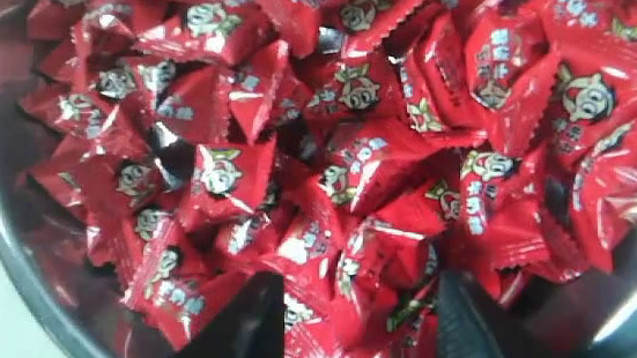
Seen from the camera, the wide shallow steel bowl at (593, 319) lies at a depth of 0.128 m.
Laterally, the wide shallow steel bowl lies away from the gripper tips by 0.052 m right.
